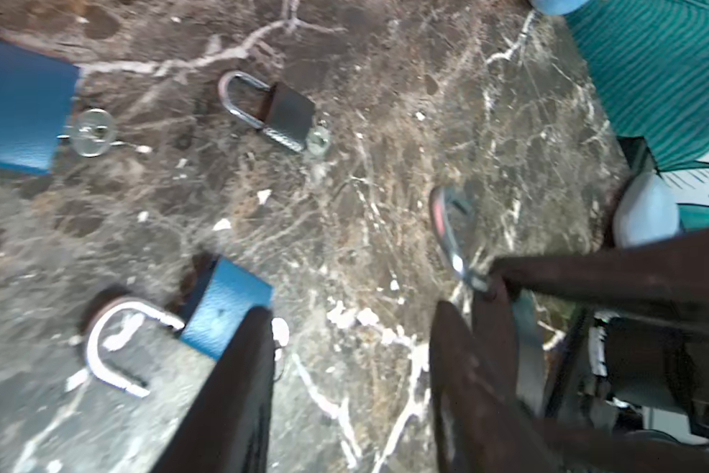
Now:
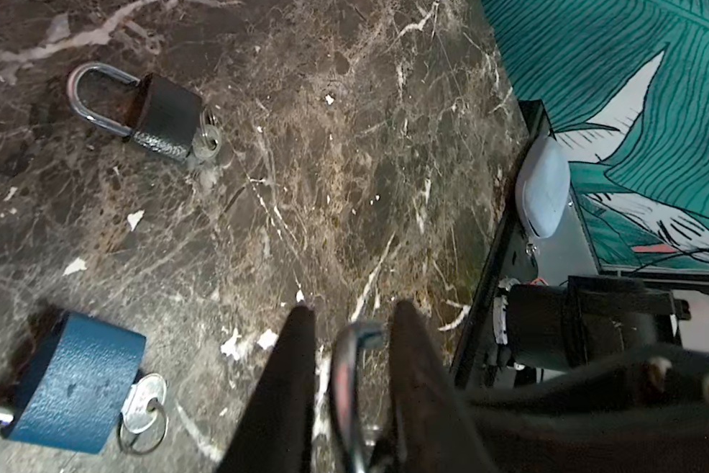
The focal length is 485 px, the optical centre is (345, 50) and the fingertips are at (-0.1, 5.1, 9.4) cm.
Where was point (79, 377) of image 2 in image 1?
[227, 304]
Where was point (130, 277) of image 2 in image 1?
[260, 241]
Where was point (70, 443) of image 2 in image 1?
[218, 355]
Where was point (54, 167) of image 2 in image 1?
[209, 147]
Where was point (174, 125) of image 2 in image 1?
[293, 124]
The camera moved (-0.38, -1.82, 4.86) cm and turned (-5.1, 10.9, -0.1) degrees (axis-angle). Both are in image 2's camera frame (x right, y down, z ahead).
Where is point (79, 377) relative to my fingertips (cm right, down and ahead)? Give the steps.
Same point in image 1: (227, 304)
Lens distortion: small
Corrected for the turn = (227, 304) rotated by (5.1, -10.9, 0.1) degrees = (130, 266)
Shift in y = 266 - 377 = -111 px
Pixels from centre = 266 - 50 = 216 px
Depth = (focal length × move down - pixels from centre × move ahead) / shift = (485 × (-1.82) - 216 × 4.86) / (-111) = (-882.7 - 1049.76) / (-111) = -1932.46 / (-111) = 17.4 cm
Right of the camera ≈ -9.5 cm
Down from the camera ≈ 11.0 cm
From the fingertips = (right, down, depth) - fingertips = (-9.5, 11.0, 17.4) - (-0.1, 5.1, 9.4) = (-9.4, 5.9, 8.0) cm
If I closed now, would that point be between the fingertips? no
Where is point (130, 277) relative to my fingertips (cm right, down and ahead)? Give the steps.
Same point in image 1: (260, 241)
Lens distortion: small
Corrected for the turn = (260, 241) rotated by (5.1, -10.9, 0.1) degrees = (164, 201)
Shift in y = 201 - 277 = -76 px
Pixels from centre = 201 - 50 = 151 px
Depth = (focal length × move down - pixels from centre × move ahead) / shift = (485 × (-1.82) - 151 × 4.86) / (-76) = (-882.7 - 733.86) / (-76) = -1616.56 / (-76) = 21.3 cm
Right of the camera ≈ -9.4 cm
Down from the camera ≈ 9.3 cm
From the fingertips = (right, down, depth) - fingertips = (-9.4, 9.3, 21.3) - (-0.1, 5.1, 9.4) = (-9.3, 4.2, 11.9) cm
If I closed now, would that point be between the fingertips? no
